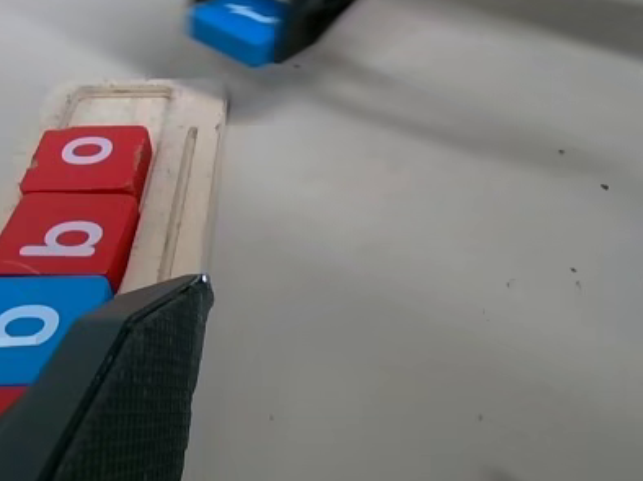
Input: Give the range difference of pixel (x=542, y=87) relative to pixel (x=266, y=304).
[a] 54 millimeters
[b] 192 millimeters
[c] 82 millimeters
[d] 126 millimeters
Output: [c] 82 millimeters
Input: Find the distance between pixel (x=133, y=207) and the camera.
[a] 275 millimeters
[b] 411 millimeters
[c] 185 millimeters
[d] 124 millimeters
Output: [c] 185 millimeters
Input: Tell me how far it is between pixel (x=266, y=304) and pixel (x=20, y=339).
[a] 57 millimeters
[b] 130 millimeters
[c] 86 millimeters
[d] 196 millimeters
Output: [a] 57 millimeters
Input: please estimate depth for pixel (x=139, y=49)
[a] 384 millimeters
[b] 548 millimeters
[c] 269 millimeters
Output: [c] 269 millimeters
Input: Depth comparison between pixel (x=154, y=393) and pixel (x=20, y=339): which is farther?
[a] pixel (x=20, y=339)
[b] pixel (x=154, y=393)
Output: [a] pixel (x=20, y=339)
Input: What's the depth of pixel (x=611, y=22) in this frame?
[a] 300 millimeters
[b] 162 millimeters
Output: [a] 300 millimeters
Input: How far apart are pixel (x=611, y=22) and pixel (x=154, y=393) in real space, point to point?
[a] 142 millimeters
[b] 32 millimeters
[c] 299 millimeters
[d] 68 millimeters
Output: [c] 299 millimeters
